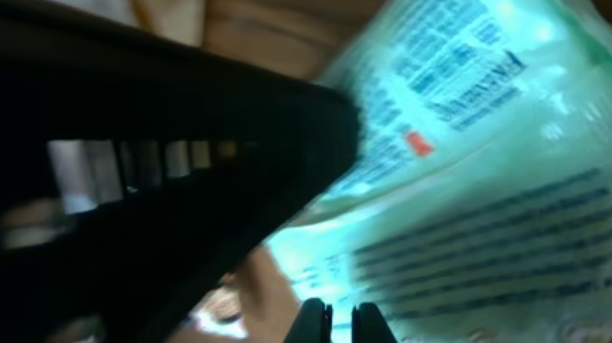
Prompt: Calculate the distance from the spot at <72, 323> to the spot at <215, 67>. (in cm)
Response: Close to 4.4 cm.

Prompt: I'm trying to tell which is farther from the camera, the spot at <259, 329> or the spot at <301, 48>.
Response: Farther: the spot at <259, 329>

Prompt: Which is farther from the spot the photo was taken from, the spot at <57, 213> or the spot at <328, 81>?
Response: The spot at <328, 81> sits farther back.

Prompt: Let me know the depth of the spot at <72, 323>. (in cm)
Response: 7.0 cm or so.

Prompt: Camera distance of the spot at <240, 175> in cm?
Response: Depth: 8.9 cm.

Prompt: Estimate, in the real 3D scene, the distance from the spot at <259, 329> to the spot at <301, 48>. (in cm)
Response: Best guess: 14.0 cm.

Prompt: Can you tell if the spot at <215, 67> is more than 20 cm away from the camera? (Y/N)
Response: N.

